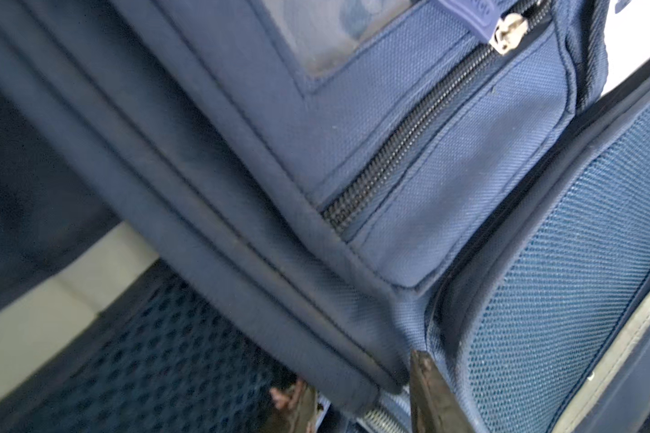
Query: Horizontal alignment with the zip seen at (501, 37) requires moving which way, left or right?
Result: right
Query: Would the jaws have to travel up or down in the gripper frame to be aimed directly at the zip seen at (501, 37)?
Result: up
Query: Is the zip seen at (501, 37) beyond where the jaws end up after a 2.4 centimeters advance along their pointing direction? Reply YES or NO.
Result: YES
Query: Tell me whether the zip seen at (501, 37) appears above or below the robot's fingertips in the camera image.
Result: above
